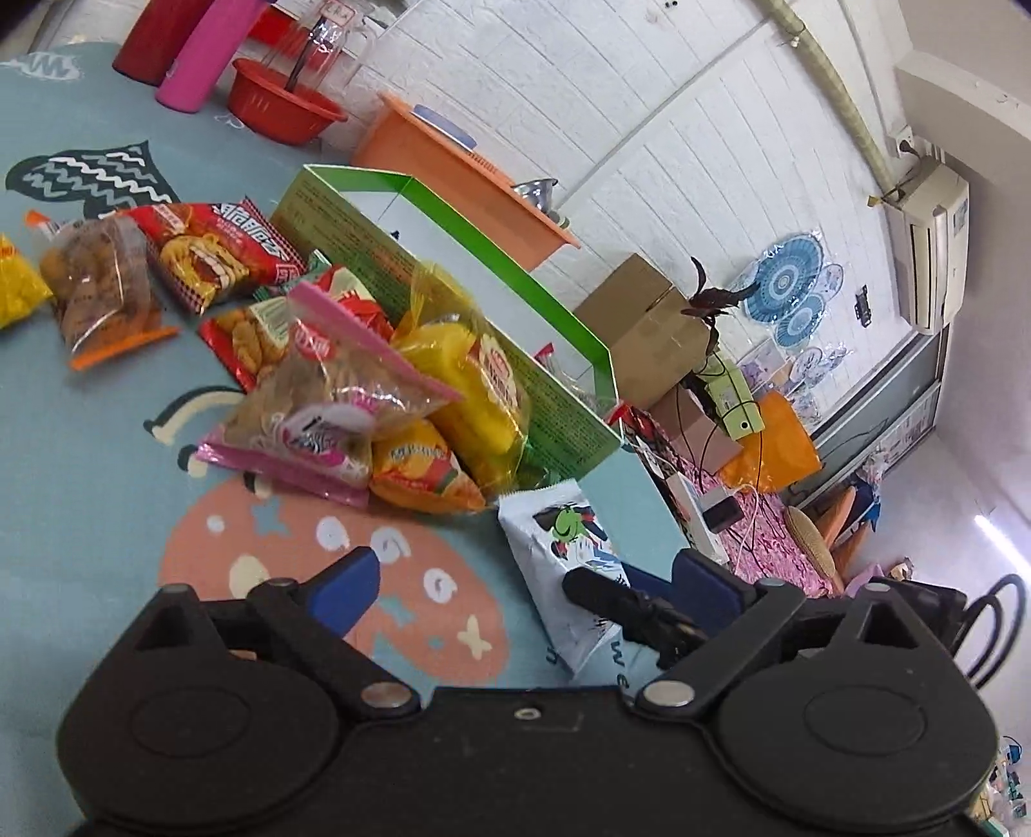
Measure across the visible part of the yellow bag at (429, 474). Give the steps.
True size ≈ 3.6 cm
Opposite edges: (390, 502), (455, 457)
Size in the image = √((455 - 390)² + (502 - 457)²) = 79 px
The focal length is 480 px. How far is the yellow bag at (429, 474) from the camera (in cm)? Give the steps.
Distance = focal length × true size / size in the image = 480 × 3.6 / 79 = 21.9 cm
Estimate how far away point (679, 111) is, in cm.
68.7
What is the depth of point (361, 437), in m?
0.171
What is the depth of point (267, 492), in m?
0.168
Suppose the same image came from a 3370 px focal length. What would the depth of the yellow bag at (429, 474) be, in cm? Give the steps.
Distance = focal length × true size / size in the image = 3370 × 3.6 / 79 = 153.6 cm
